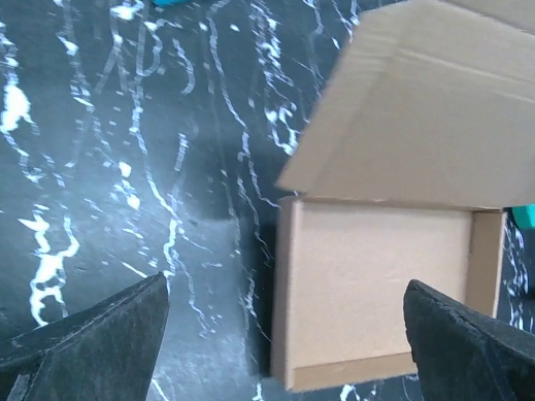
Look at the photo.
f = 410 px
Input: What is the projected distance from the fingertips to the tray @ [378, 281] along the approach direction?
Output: Close to 10.8 cm.
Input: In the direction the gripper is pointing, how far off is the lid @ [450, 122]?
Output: 11.8 cm.
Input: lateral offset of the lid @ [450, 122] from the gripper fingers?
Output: 9.4 cm right or so.
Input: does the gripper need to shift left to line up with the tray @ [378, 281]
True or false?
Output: false
